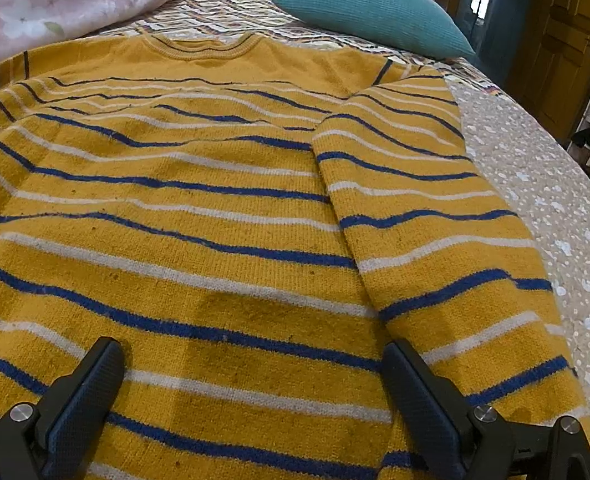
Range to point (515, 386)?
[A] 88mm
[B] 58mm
[A] 88mm
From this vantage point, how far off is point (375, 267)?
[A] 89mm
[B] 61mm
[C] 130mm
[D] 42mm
[C] 130mm
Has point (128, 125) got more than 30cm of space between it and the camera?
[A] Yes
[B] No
[B] No
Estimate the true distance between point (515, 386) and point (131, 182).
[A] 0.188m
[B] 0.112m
[A] 0.188m
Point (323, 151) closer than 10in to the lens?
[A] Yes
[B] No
[A] Yes
